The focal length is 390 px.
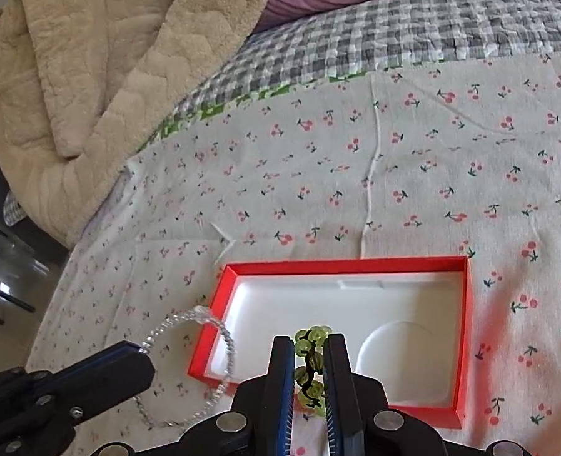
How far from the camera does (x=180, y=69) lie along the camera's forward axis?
60.2 centimetres

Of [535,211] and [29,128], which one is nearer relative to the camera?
[535,211]

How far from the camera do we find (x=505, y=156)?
0.892 ft

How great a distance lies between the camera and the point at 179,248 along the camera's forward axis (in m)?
0.42

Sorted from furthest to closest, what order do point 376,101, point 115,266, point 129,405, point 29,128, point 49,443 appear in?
point 29,128, point 115,266, point 376,101, point 129,405, point 49,443

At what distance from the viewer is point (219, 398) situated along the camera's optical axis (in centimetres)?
27.8

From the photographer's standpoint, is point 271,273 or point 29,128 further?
point 29,128

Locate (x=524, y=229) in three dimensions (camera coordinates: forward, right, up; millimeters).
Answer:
(242, 177, 1)

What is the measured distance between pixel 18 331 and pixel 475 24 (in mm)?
1949

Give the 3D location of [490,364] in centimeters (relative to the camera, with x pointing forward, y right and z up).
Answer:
(20.6, 13.2, -8.6)

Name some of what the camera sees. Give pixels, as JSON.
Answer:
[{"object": "green bead bracelet", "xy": [311, 341]}]

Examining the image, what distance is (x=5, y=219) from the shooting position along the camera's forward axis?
1.05 metres

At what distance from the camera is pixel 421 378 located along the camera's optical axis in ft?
0.64

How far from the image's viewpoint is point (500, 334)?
214 mm

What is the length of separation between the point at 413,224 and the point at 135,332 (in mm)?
298

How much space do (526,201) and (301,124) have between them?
0.838 ft

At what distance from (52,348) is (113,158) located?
0.32 meters

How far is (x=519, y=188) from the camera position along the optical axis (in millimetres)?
260
